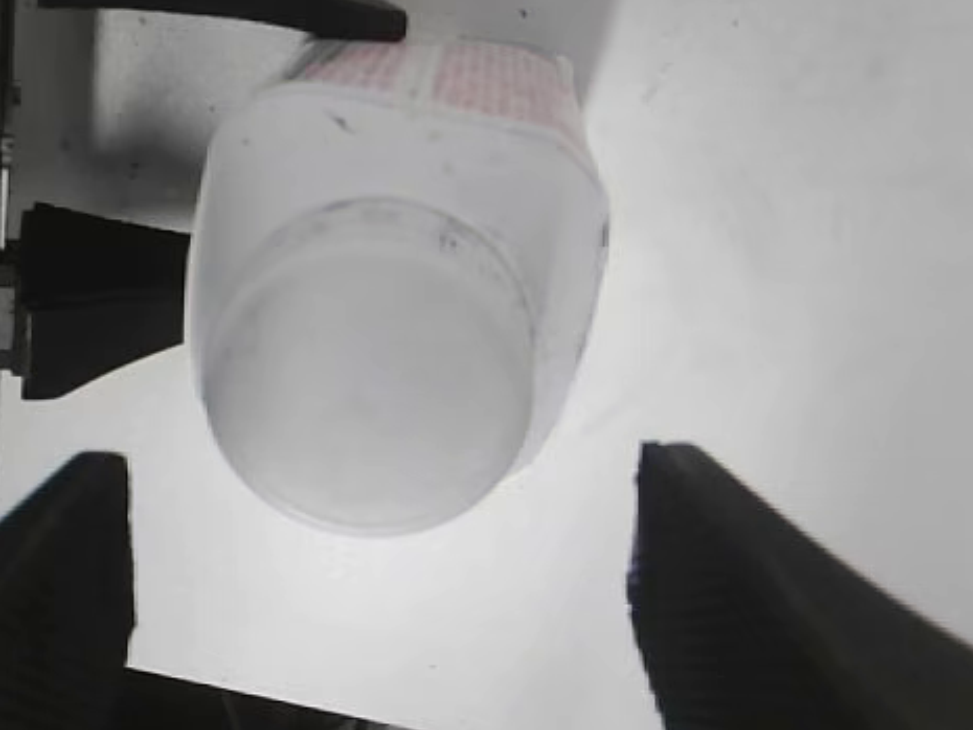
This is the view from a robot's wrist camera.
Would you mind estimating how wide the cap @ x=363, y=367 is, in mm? 37 mm
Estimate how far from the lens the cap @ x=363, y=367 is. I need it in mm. 116 mm
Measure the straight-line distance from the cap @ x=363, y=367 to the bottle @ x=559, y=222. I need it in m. 0.036 m
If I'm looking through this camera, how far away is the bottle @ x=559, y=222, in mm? 134 mm
